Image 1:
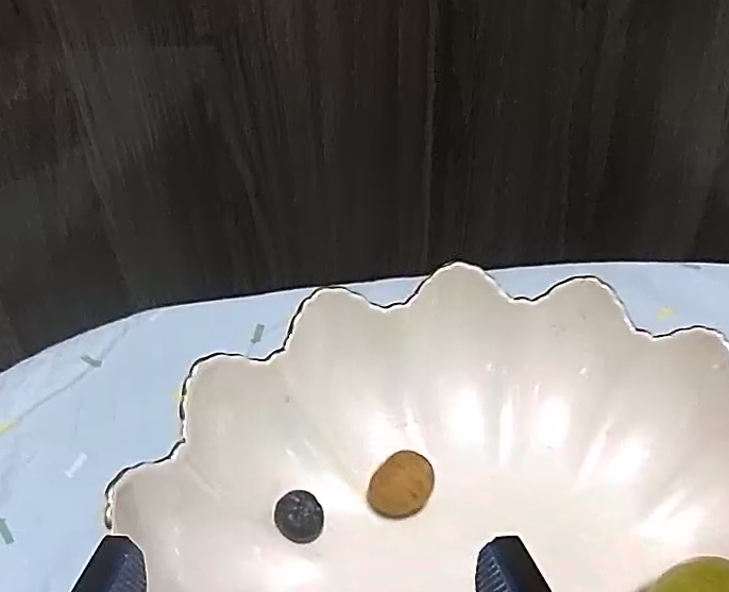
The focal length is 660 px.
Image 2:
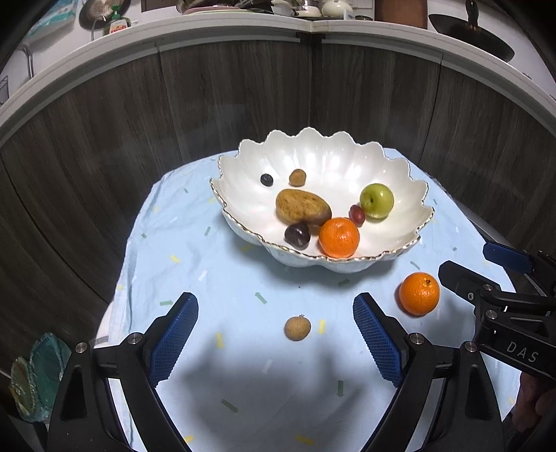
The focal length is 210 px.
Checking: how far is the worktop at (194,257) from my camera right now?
0.241 m.
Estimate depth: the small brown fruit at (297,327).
0.170 m.
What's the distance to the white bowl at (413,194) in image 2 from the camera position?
0.243 m.
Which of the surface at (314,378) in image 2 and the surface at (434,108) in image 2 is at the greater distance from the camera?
The surface at (434,108) in image 2.
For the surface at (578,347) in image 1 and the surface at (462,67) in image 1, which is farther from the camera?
The surface at (462,67) in image 1.
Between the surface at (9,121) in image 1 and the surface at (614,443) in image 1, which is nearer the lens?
The surface at (614,443) in image 1.
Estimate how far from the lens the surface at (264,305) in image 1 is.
0.378 m.
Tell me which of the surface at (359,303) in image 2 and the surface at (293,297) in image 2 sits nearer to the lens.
The surface at (359,303) in image 2.
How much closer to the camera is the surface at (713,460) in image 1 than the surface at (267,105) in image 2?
0.250 m.
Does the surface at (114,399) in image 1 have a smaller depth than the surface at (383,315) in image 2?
No.
